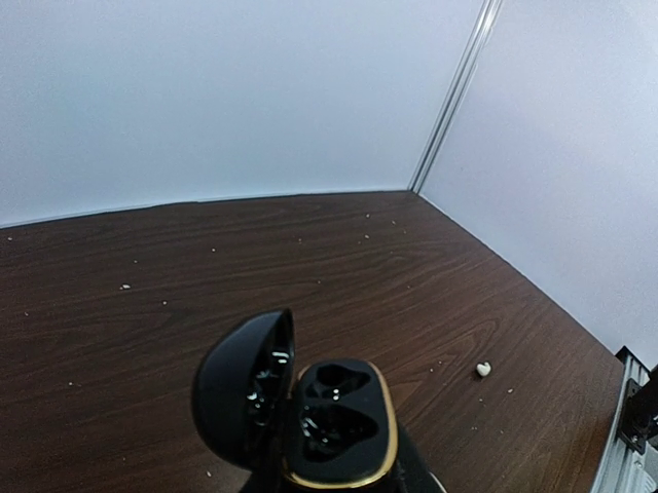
In this image, which is closer: the spot at <330, 249> or the spot at <205, 295>?
Answer:
spot at <205, 295>
Tell me which of the spot at <544, 91> and the spot at <138, 17> is more distant from the lens.
Answer:
spot at <544, 91>
In this image, which is closer: the spot at <368, 15> or the spot at <265, 421>?
Answer:
spot at <265, 421>
Could you check if the spot at <78, 445> is closer to the camera than 400 millimeters? (Y/N)
Answer:
Y
How far is the spot at <368, 15> located from the spot at <205, 295>? Use millimetres. Number only.
Answer:
566
